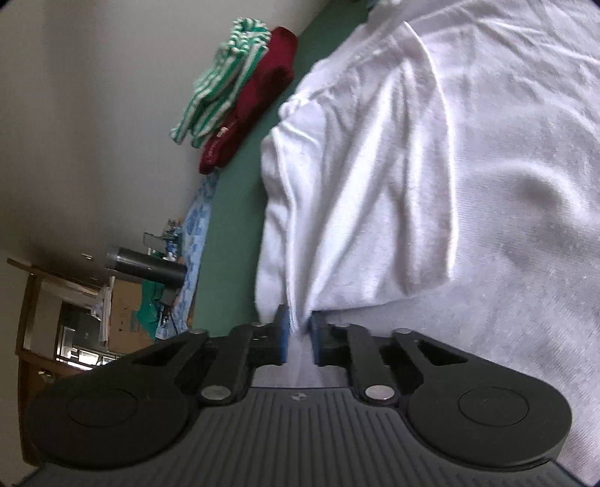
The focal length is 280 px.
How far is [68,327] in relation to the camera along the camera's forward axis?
114.04 inches

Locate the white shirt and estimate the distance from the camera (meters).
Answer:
[413, 169], 0.127 meters

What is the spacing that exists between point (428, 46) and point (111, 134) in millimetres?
837

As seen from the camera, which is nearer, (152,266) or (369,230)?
(369,230)

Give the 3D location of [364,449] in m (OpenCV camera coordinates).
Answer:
(0.012, 0.039, 0.041)

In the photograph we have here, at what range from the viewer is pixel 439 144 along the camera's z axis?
0.117m

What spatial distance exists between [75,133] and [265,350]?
0.936 m

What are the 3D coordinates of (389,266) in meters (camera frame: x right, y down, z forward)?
(0.042, 0.011, 0.126)

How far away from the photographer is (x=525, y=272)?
74mm

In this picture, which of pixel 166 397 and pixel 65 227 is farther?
pixel 65 227

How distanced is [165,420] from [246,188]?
0.341m

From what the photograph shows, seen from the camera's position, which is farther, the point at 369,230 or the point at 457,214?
the point at 369,230

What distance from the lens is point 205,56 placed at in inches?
18.50

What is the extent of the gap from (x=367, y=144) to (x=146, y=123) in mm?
709

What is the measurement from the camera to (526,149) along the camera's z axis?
0.080m

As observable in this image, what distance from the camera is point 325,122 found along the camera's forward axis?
21.0cm

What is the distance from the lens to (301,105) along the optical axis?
0.242 meters

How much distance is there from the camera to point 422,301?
4.30 inches
